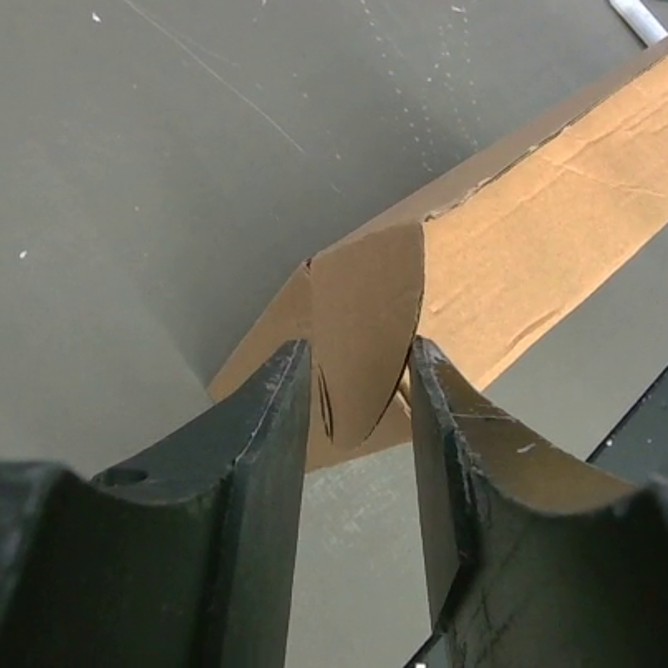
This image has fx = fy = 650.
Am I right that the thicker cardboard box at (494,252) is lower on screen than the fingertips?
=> No
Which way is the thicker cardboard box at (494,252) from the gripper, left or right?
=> Right
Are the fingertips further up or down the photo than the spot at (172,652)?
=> Up
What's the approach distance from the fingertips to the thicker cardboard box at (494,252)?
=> Around 0.056 m
